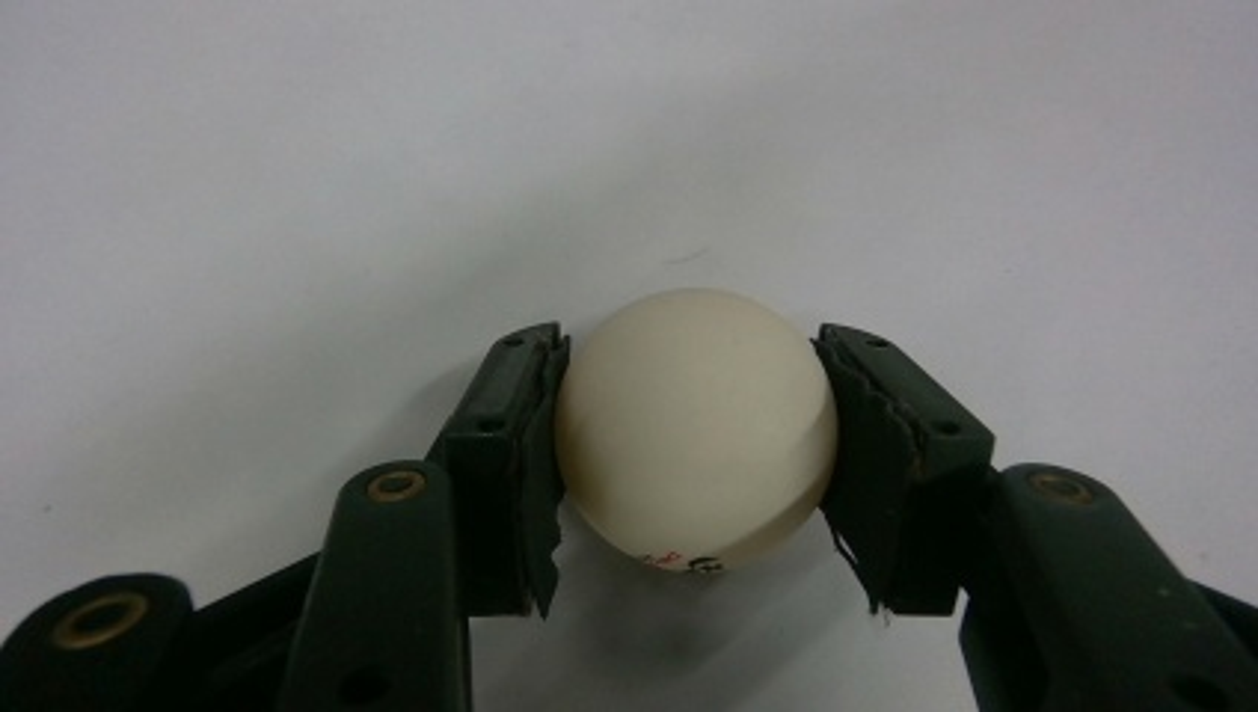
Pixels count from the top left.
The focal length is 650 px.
What width must the gripper clear to close on the white ball?
A: 7.0 inches
B: 1.3 inches
C: 2.3 inches
D: 4.0 inches
B: 1.3 inches
Compute the depth of the white ball in camera coordinates.
A: 2.7 inches
B: 5.0 inches
A: 2.7 inches
